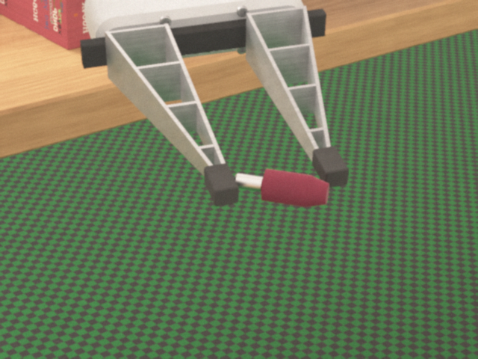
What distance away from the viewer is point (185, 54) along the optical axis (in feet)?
1.665

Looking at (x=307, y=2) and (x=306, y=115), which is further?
(x=306, y=115)

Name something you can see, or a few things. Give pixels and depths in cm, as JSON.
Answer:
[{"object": "plug", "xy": [286, 188], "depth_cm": 41.8}]

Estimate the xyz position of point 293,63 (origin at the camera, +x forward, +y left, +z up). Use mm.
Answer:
(491, -23, 48)

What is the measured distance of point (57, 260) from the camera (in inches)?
86.51

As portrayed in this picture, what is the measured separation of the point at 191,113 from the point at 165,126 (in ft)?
0.037

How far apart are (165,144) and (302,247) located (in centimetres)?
53.2

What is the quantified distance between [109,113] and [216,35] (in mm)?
228

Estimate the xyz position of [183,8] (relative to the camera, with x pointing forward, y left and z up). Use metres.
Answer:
(0.504, 0.024, 0.073)

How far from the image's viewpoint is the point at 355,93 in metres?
2.949

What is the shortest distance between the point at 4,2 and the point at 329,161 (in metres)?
0.444

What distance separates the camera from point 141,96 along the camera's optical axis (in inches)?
18.58

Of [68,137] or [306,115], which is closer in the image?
[68,137]

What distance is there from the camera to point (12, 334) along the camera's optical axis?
1.980 m

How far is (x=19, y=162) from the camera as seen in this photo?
255.7 cm

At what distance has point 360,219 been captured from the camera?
2.369 metres

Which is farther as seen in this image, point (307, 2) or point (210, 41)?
point (307, 2)

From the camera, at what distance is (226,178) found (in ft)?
1.384
